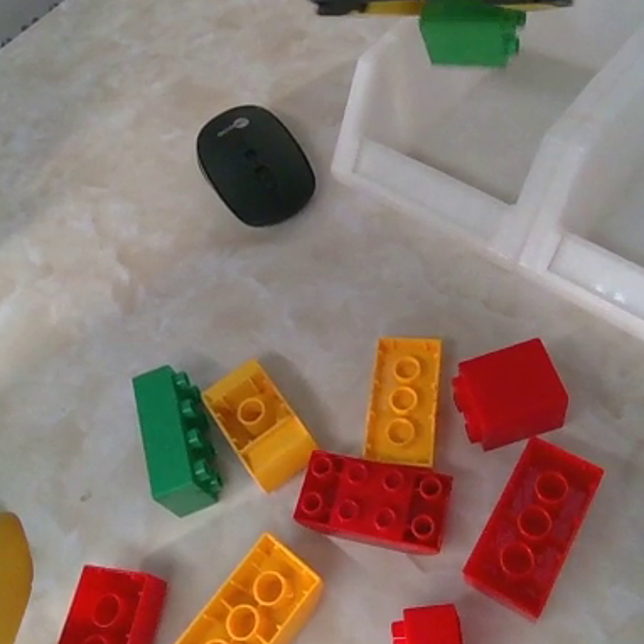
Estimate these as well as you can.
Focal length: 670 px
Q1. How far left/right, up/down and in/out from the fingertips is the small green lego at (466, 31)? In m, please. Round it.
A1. 0.05 to the right, then 0.05 up, then 0.21 forward

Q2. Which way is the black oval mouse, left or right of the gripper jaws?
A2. left

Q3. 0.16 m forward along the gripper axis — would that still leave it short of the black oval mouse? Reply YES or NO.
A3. YES.

